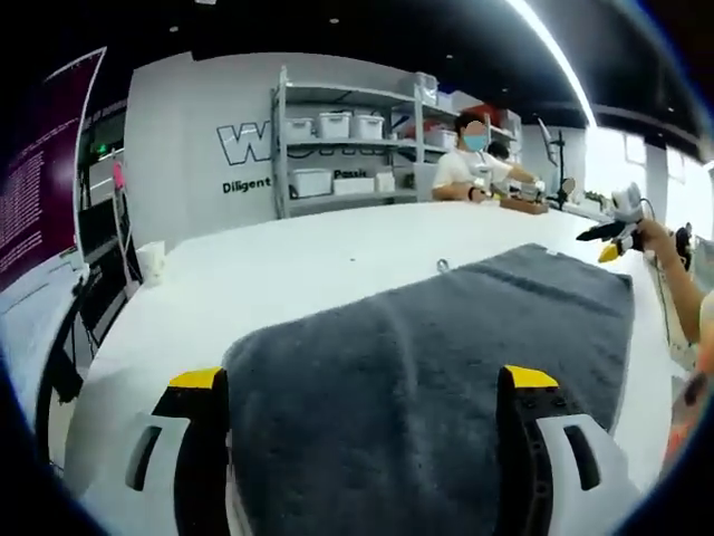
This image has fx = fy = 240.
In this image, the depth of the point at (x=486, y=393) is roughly 15.0 centimetres.
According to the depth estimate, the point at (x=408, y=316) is 26.2 centimetres from the camera.
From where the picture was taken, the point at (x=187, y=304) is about 30.1 centimetres away.
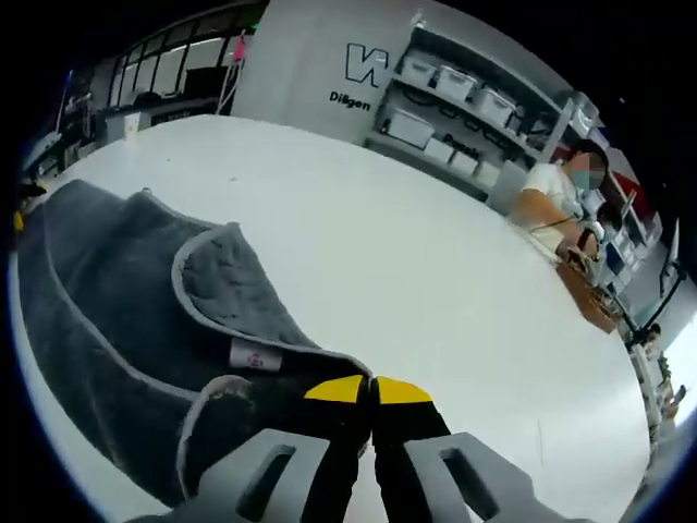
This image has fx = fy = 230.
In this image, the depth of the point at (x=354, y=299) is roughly 21.2 centimetres.
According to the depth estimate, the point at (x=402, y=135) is 176.7 centimetres from the camera.
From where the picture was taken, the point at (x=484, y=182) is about 185.4 centimetres away.
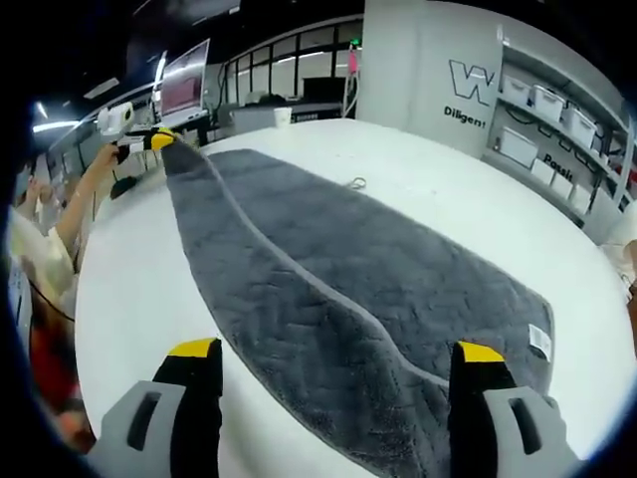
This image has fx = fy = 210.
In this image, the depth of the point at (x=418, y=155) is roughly 51.2 centimetres.
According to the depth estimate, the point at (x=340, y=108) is 228.2 centimetres from the camera.
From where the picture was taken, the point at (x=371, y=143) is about 55.7 centimetres away.
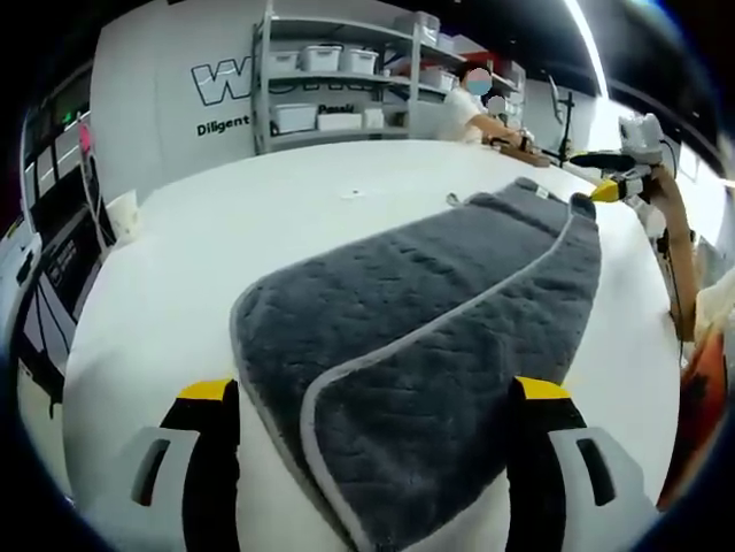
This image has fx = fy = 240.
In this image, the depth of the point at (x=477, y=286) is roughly 20.1 centimetres.
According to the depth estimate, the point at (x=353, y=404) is 11.8 centimetres from the camera.
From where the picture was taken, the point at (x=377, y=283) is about 20.1 centimetres away.
